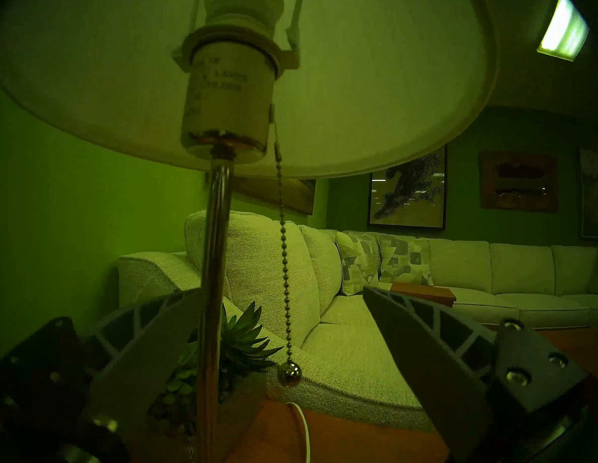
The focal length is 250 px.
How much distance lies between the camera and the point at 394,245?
214.0 cm

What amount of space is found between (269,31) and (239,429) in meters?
0.410

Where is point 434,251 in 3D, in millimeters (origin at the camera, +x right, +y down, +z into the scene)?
(1232, 185, 2184)

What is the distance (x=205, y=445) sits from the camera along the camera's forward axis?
12.1cm

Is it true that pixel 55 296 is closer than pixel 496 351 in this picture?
No

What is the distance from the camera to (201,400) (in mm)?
121

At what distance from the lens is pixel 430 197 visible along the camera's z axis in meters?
2.507

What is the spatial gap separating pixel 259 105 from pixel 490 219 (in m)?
2.962

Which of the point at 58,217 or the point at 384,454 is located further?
the point at 58,217

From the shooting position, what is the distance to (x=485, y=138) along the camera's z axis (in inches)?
93.01

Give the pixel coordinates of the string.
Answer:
(285,262)

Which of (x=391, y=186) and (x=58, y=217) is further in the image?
(x=391, y=186)

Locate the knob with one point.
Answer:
(290, 374)

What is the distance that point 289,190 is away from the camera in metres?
1.678

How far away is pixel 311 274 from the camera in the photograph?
1.066 metres

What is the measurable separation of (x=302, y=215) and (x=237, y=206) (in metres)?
0.976

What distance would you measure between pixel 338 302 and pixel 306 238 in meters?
0.473

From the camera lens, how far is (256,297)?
0.638 m

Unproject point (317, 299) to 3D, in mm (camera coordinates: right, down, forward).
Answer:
(84, 302, 1093)
